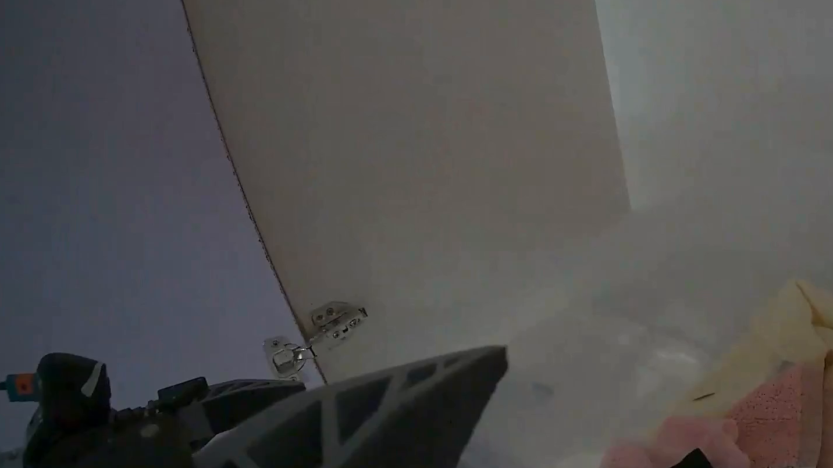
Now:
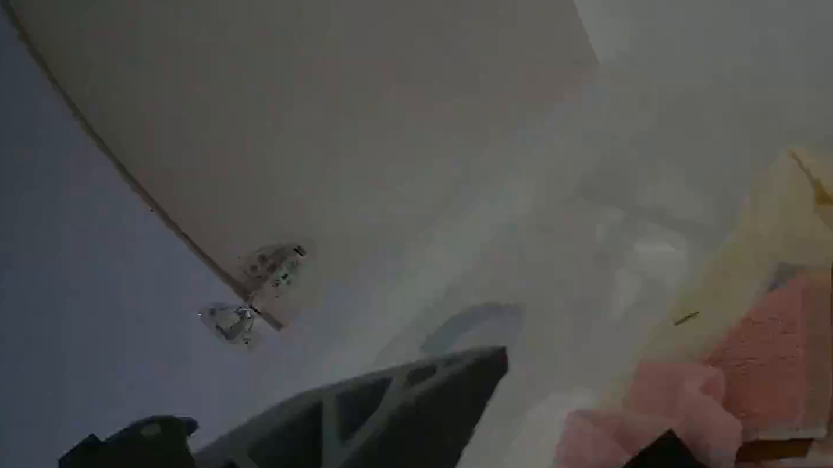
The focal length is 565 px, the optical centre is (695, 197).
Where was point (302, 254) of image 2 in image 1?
[364, 316]
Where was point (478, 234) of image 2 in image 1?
[515, 330]
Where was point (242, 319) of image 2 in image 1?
[296, 359]
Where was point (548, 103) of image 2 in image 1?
[587, 237]
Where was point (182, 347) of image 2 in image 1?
[237, 368]
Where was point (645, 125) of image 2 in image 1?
[668, 265]
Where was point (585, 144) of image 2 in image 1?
[615, 273]
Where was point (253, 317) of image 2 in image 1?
[306, 359]
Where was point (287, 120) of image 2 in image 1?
[388, 201]
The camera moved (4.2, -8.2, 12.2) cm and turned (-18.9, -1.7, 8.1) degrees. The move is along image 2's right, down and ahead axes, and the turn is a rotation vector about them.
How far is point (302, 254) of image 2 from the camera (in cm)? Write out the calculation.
Match in image 1: (364, 316)
Lens distortion: too large to triangulate
Estimated depth ≈ 54.4 cm
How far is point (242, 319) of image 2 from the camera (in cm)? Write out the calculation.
Match in image 1: (296, 359)
Lens distortion: too large to triangulate
Estimated depth ≈ 49.7 cm
